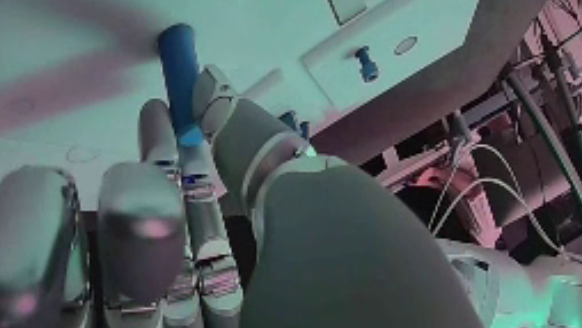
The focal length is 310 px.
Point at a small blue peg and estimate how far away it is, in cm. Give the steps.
Location: (175, 53)
Opposite edges: (173, 26), (190, 145)
Apparent span = √((190 − 173)² + (145 − 26)²) = 120 px
Real span ≈ 4.7 cm
Depth = focal length × real span / apparent span = 310 × 4.7 / 120 = 12.1 cm
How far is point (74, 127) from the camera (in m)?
0.159
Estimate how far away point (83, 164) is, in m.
0.196
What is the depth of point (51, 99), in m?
0.131
